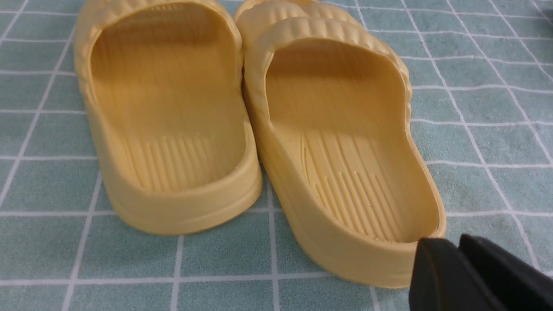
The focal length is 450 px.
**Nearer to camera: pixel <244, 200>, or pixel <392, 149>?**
pixel <244, 200>

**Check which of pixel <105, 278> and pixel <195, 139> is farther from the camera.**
pixel <195, 139>

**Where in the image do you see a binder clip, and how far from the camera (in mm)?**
I can't answer that: there isn't a binder clip in the photo.

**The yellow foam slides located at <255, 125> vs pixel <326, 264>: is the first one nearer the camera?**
no

